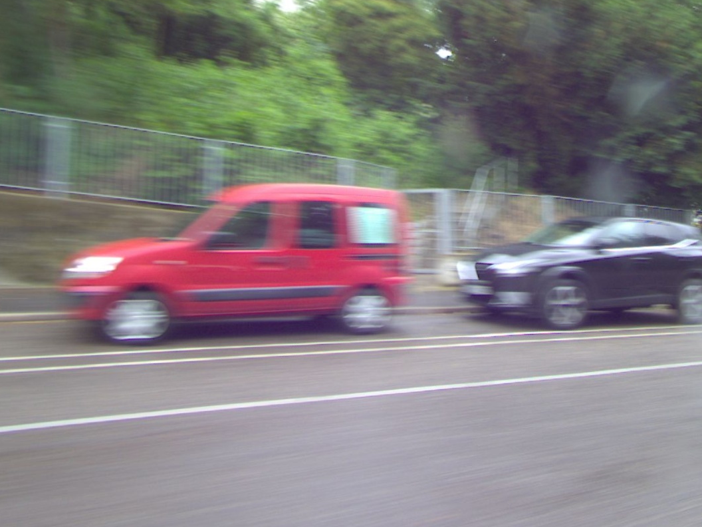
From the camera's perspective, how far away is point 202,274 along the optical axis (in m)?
7.33

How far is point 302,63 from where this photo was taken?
1649cm

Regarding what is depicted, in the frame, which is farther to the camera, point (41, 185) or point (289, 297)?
point (41, 185)

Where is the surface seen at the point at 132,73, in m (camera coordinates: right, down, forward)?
(-4.64, -3.92, 14.23)

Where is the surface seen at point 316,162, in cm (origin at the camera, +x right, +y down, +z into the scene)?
(-66, -196, 1307)

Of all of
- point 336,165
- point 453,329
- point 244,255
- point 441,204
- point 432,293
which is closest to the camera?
point 244,255

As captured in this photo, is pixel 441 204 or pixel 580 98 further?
pixel 580 98

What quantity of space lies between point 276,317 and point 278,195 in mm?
1534

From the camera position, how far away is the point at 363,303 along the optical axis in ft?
26.5

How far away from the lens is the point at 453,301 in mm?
10427

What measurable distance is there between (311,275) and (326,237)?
0.53 m

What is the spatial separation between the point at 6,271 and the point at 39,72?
335 centimetres

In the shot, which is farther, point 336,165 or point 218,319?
point 336,165

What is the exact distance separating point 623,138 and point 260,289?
11.0m

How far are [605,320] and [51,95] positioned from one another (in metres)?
9.82

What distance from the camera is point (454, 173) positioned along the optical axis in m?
17.9

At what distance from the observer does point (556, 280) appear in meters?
8.93

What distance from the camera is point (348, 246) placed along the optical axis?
795 centimetres

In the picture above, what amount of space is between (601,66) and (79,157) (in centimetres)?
1078

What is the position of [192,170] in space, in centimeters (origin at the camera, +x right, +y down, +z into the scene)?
(-278, -160, 1174)

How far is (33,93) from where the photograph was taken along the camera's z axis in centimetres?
1110

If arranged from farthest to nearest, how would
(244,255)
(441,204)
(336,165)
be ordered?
(441,204) > (336,165) > (244,255)

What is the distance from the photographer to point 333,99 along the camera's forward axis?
13984 mm
